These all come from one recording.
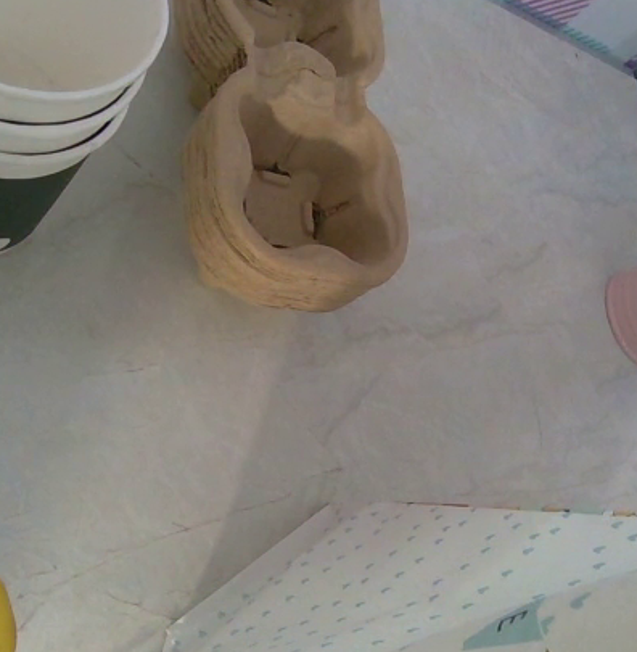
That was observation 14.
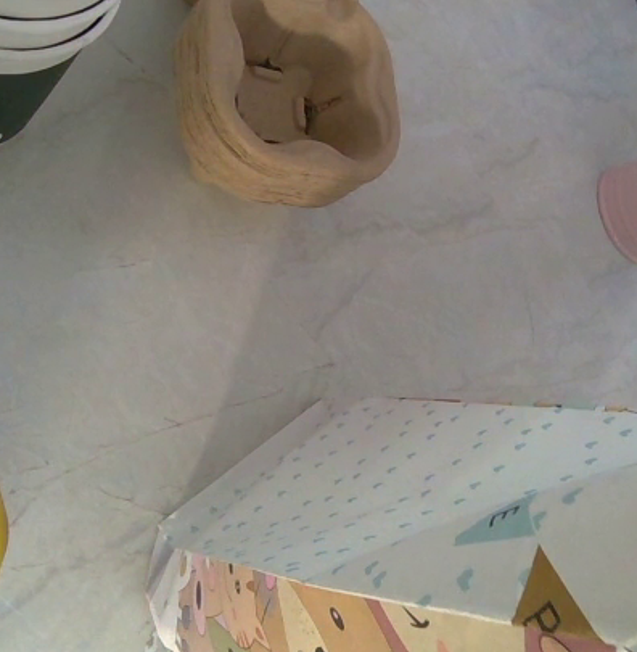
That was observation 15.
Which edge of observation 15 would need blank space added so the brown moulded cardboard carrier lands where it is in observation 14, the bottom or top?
Top
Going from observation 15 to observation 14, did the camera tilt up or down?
Up
